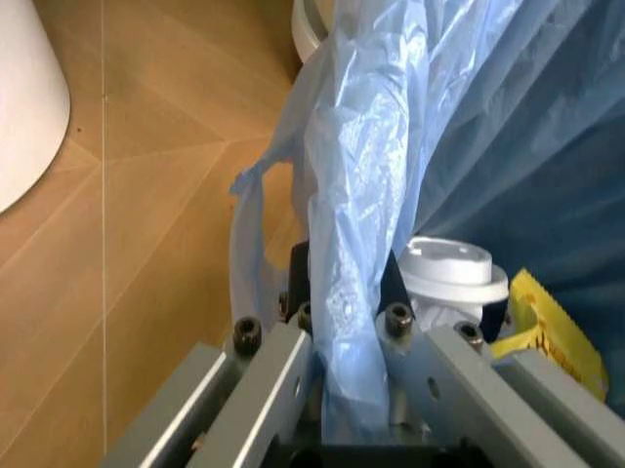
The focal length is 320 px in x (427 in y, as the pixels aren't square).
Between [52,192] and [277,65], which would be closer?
[52,192]

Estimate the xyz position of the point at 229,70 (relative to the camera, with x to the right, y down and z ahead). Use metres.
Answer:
(-0.160, -0.244, 0.629)

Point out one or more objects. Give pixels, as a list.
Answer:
- yellow wrapper [543, 329]
- blue bag [469, 117]
- white disc [451, 274]

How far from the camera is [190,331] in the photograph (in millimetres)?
431

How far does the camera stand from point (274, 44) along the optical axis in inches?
26.86

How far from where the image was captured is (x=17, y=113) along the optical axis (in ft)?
1.361

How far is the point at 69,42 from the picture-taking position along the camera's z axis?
0.588 meters

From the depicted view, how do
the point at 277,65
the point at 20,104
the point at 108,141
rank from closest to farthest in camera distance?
the point at 20,104 < the point at 108,141 < the point at 277,65

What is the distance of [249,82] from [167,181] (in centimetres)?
22.7

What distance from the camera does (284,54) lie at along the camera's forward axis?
26.57 inches

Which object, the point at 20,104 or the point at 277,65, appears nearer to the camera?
the point at 20,104

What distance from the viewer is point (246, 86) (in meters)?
0.621

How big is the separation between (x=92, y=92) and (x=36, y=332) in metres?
0.322

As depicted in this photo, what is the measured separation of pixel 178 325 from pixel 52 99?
326 mm

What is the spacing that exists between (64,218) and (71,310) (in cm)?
11.1

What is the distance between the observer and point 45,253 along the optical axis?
437 millimetres

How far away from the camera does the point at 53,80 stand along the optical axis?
1.580 ft

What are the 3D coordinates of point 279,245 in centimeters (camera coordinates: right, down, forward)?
(-4.7, 1.3, 50.1)
